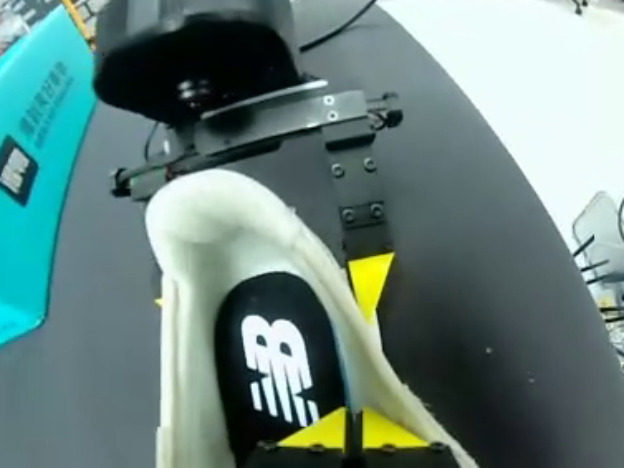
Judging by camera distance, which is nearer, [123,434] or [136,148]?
[123,434]

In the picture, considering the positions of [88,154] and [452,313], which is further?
[88,154]

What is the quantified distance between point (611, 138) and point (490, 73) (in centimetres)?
66.9

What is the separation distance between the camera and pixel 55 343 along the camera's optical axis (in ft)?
0.741

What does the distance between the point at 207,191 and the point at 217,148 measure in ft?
0.168

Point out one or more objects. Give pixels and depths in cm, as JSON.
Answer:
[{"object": "black insole", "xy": [268, 377], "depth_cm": 14.6}]

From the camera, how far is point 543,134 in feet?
3.924

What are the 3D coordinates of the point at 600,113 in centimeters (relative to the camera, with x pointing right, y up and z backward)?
(139.0, 68.5, -122.6)

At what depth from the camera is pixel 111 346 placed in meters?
0.213

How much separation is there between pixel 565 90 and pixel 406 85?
5.552 feet

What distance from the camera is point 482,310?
178 mm

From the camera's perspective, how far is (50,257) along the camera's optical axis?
10.66 inches

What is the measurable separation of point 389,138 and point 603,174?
1400mm

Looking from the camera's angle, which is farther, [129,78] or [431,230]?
[431,230]

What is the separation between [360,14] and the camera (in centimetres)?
36.2

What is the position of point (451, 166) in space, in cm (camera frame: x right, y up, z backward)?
(9.7, 5.1, -23.1)

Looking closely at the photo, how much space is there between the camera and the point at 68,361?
0.705ft

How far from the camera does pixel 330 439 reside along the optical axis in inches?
3.49
